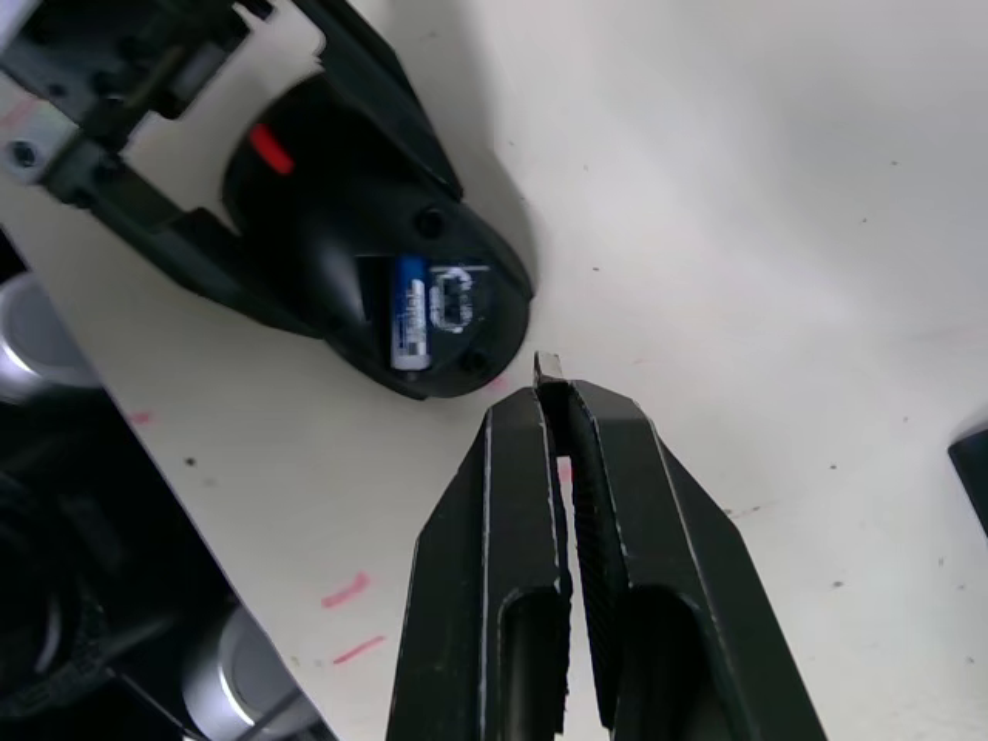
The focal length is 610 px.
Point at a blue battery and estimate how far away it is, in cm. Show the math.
Position in the image: (409, 307)
Endpoints: (410, 257), (410, 369)
Size in the image = 369 - 257 = 112 px
Physical size ≈ 3.2 cm
Distance from the camera = focal length · physical size / size in the image = 610 · 3.2 / 112 = 17.4 cm
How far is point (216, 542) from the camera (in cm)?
22.4
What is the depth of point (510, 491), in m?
0.068
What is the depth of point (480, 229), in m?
0.172
